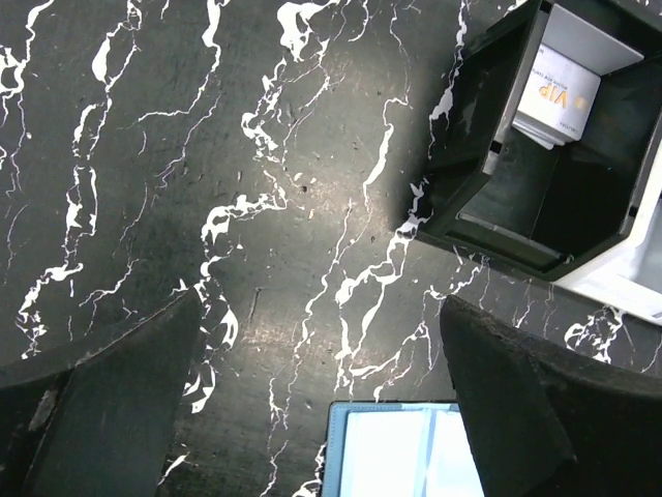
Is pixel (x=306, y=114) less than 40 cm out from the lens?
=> Yes.
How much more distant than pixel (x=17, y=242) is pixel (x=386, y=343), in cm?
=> 6.2 cm.
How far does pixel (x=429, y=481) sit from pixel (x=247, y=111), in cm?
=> 32.3 cm.
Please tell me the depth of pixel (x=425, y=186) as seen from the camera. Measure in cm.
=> 31.5 cm.
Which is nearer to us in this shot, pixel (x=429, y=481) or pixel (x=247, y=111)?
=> Pixel (x=247, y=111).
